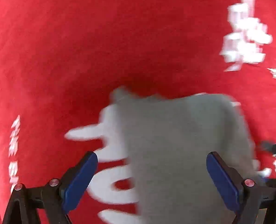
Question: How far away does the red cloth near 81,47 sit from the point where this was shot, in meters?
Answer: about 0.171 meters

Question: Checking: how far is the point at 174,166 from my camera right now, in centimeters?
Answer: about 20.6 centimeters

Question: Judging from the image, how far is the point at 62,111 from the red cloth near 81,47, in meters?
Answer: about 0.138 meters

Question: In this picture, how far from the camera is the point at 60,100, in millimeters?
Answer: about 237 millimeters

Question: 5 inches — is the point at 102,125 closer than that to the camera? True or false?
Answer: false

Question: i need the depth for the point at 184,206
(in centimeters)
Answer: about 17.5 centimeters

